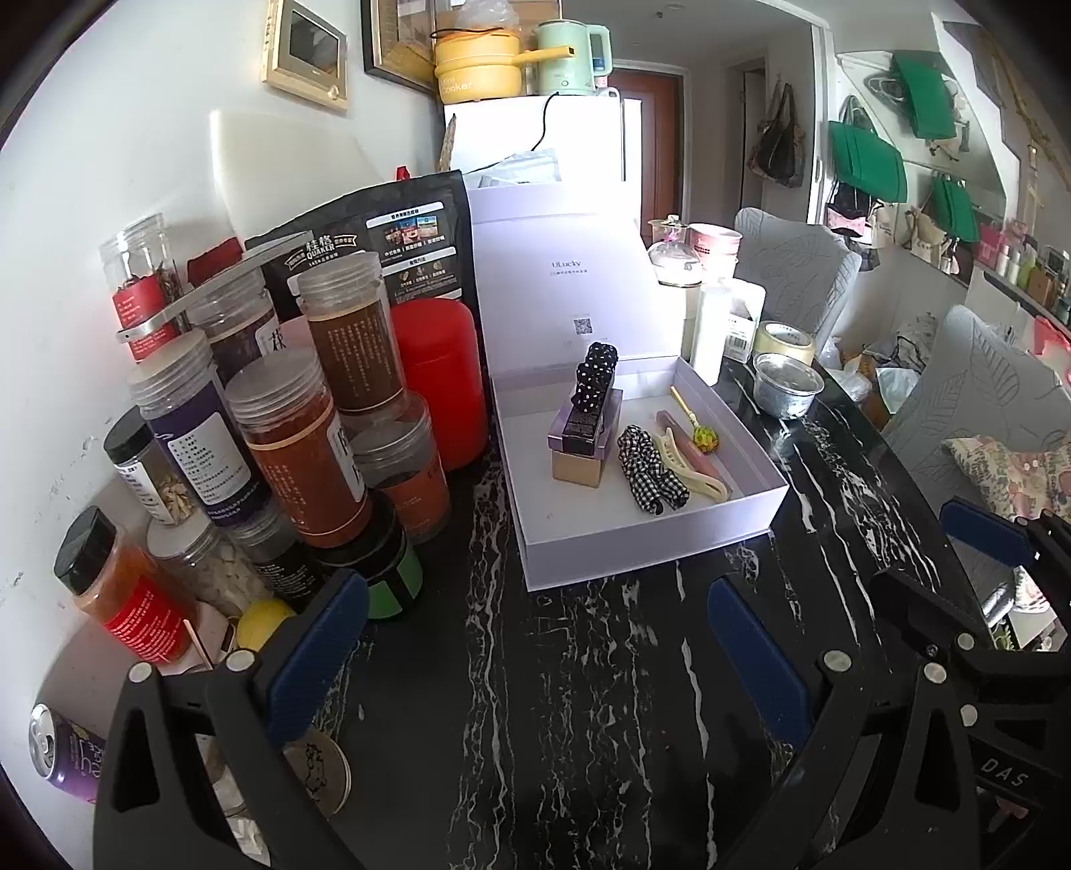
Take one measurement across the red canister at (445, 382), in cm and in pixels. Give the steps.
Actual size ≈ 16.1 cm
Endpoints: (428, 298), (463, 465)
Size in pixels = √((463 - 428)² + (465 - 298)²) = 171 px
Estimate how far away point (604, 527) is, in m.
0.34
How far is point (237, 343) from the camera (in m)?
0.19
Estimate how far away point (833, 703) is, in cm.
5.0
